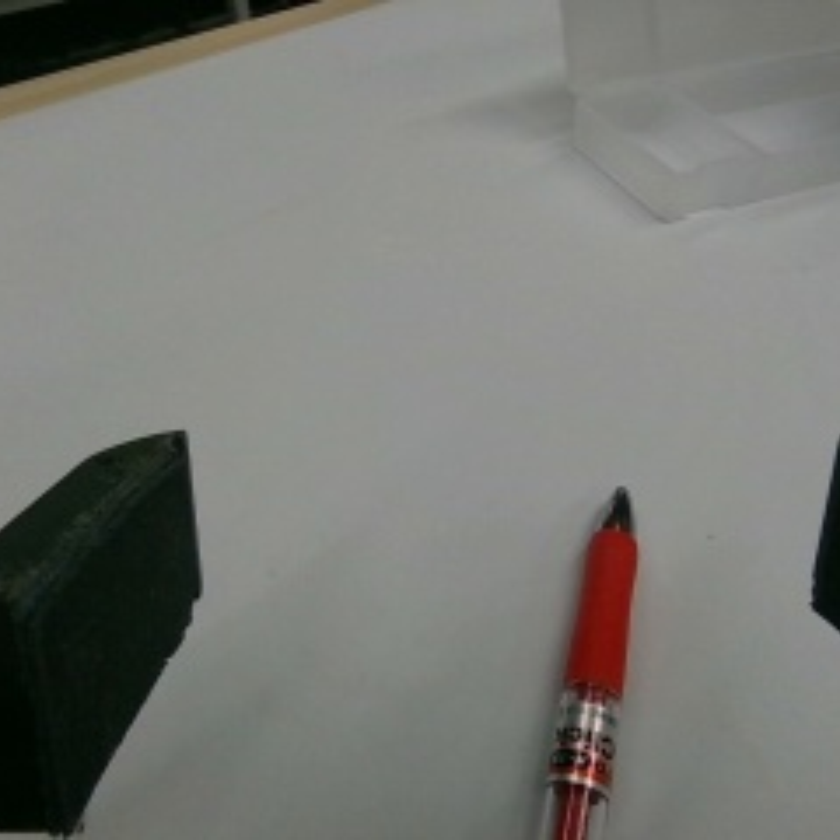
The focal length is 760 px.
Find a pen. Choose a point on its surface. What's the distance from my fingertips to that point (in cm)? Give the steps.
Where the fingertips would meet: at (506, 470), depth: about 11.4 cm
Pen: at (582, 754), depth: about 14.4 cm
Ahead = object depth - fingertip depth = 14.4 - 11.4 = 3.0 cm
Right of the fingertips: about 1.7 cm
Down from the fingertips: about 5.6 cm
Distance = sqrt(ahead^2 + right^2 + down^2) = sqrt(3.0^2 + 1.7^2 + 5.6^2) = 6.6 cm
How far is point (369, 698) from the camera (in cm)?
16.2
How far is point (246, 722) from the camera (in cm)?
15.9
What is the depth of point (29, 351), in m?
0.244
